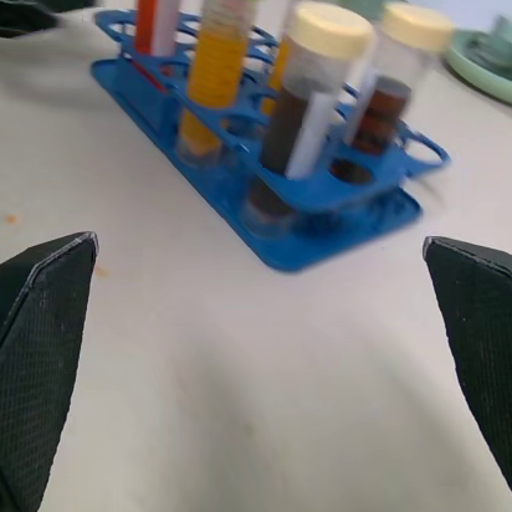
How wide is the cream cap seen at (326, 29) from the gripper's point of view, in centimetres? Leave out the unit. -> 3.3
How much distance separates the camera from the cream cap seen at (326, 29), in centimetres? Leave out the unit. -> 19.8
